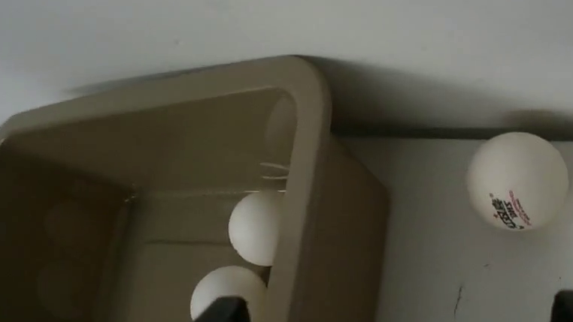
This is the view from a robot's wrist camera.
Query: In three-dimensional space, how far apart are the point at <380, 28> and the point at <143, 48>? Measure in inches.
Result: 5.5 inches.
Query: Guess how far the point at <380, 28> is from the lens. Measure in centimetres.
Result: 22.9 centimetres.
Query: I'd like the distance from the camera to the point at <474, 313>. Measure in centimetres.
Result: 28.4 centimetres.
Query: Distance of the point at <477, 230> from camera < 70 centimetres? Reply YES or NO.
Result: YES.
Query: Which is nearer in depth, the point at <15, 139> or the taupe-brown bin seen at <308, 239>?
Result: The taupe-brown bin seen at <308, 239>.
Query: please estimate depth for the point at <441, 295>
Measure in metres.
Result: 0.299 metres.
